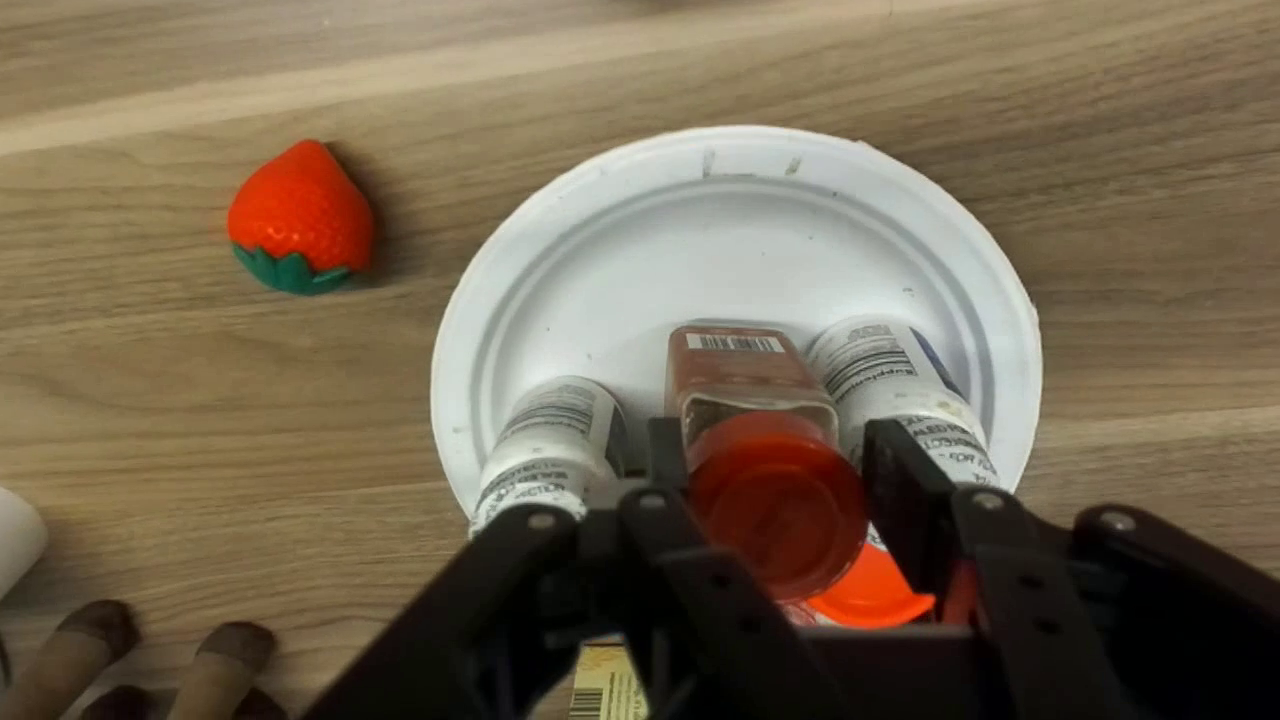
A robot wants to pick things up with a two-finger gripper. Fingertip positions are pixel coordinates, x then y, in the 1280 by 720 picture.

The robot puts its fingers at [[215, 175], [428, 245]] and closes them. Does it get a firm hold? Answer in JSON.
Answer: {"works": true}

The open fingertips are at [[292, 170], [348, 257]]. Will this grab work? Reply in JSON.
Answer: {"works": false, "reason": "too_narrow"}

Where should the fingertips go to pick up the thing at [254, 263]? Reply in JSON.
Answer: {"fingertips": [[257, 122], [379, 298]]}

